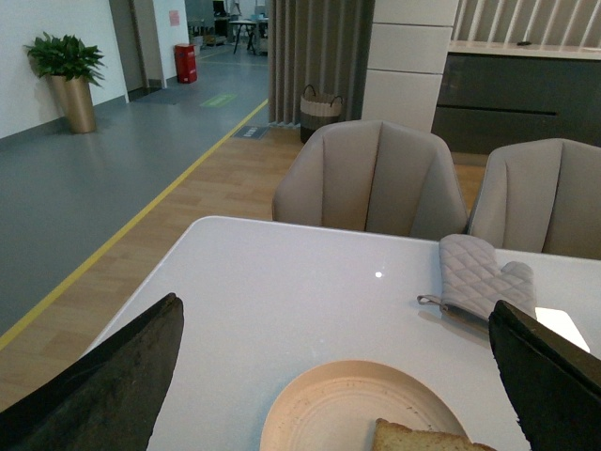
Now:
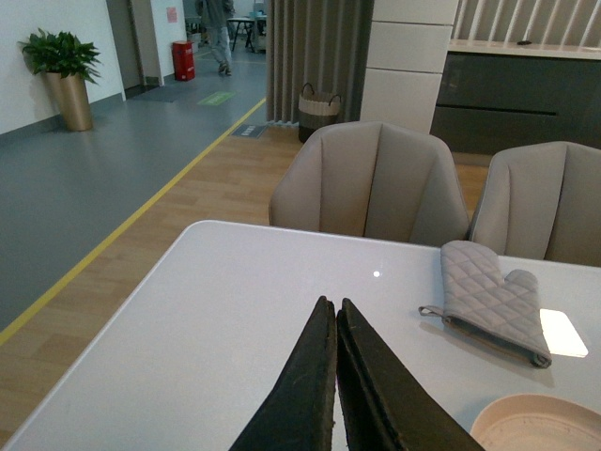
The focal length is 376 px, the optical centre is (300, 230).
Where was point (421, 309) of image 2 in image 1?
[419, 298]
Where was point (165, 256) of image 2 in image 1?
[172, 250]
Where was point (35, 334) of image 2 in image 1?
[42, 330]
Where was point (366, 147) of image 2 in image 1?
[367, 145]
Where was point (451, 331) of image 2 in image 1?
[448, 319]
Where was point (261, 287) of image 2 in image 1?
[265, 278]
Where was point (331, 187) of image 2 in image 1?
[333, 184]
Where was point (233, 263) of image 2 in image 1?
[238, 256]
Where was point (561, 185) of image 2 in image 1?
[557, 181]
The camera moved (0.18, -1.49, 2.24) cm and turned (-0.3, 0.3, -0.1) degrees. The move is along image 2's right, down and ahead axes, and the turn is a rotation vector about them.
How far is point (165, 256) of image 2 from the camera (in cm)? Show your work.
Same point in image 1: (172, 250)
Lens distortion: small
With the camera's turn undone = (172, 250) rotated by (0.3, -0.3, 0.1) degrees = (170, 248)
Disparity in y = 248 − 256 = -8 px, too small to triangulate
Estimated depth ≈ 69.6 cm
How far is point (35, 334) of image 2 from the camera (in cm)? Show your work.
Same point in image 1: (42, 330)
Lens distortion: small
With the camera's turn undone = (42, 330) rotated by (0.3, -0.3, 0.1) degrees = (39, 328)
Disparity in y = 328 − 334 = -6 px, too small to triangulate
Estimated depth ≈ 138.1 cm
